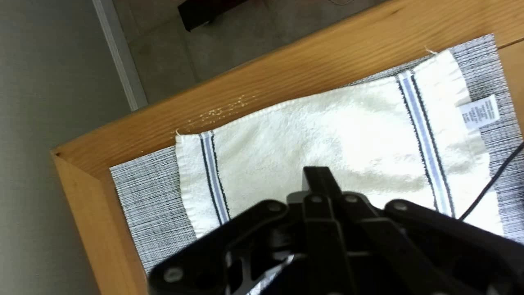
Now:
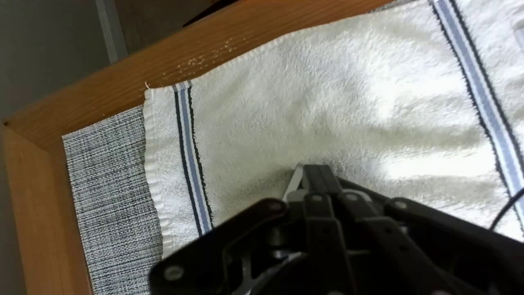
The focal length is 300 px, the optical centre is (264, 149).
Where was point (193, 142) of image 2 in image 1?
[218, 178]
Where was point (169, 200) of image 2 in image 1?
[202, 220]
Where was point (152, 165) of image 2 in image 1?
[187, 195]
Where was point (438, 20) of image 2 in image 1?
[402, 95]
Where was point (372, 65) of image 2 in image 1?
[352, 128]
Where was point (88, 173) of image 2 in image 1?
[134, 196]
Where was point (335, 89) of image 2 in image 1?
[325, 144]
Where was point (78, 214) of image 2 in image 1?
[131, 227]
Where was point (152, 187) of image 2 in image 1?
[188, 210]
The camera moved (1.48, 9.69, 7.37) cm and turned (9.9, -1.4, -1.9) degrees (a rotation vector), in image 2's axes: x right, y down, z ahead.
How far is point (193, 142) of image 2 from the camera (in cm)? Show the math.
Same point in image 1: (218, 178)
Lens distortion: small
Without the rotation = (218, 178) rotated by (-9.9, 1.4, 1.9) degrees = (222, 230)
Shift in y = 230 - 142 = 88 px
Pixels from centre = 230 - 149 = 81 px
Depth = (focal length * move down - pixels from centre * move ahead) / shift = (300 * 9.69 - 81 * 7.37) / 88 = (2907 - 596.97) / 88 = 2310.03 / 88 = 26.3 cm
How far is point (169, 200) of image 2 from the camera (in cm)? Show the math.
Same point in image 1: (202, 220)
Lens distortion: small
Without the rotation = (202, 220) rotated by (-9.9, 1.4, 1.9) degrees = (203, 275)
Shift in y = 275 - 200 = 75 px
Pixels from centre = 275 - 149 = 126 px
Depth = (focal length * move down - pixels from centre * move ahead) / shift = (300 * 9.69 - 126 * 7.37) / 75 = (2907 - 928.62) / 75 = 1978.38 / 75 = 26.4 cm
